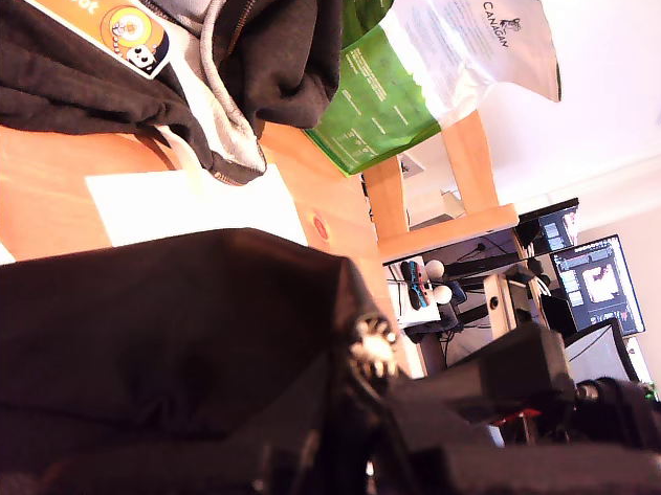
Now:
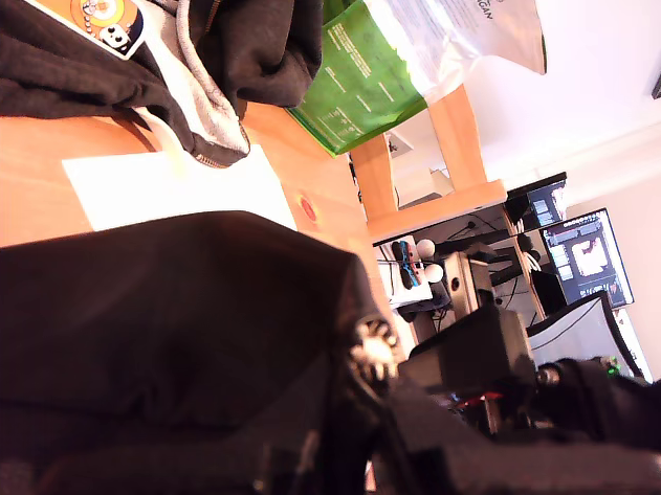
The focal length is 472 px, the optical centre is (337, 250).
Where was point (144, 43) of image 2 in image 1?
[168, 63]
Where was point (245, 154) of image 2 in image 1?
[261, 172]
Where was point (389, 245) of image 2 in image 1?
[398, 265]
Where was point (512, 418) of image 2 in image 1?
moved
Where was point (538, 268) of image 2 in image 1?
[548, 293]
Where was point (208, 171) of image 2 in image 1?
[225, 188]
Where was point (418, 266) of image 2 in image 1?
[427, 287]
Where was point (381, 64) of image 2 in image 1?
[397, 88]
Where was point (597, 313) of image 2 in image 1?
[607, 341]
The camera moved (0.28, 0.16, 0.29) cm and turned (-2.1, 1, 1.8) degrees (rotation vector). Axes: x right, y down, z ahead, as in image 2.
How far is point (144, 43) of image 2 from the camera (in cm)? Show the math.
In image 1: (168, 63)
Lens distortion: small
With the camera's turn undone = (168, 63) rotated by (2.1, -1, -1.8) degrees = (150, 47)
Shift in x = 150 − 144 = 6 px, too small to triangulate
Depth ≈ 30.1 cm
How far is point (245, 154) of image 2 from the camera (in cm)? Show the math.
In image 1: (261, 172)
Lens distortion: small
With the camera's turn undone = (261, 172) rotated by (2.1, -1, -1.8) degrees = (249, 156)
Shift in x = 249 − 245 = 4 px, too small to triangulate
Depth ≈ 36.8 cm
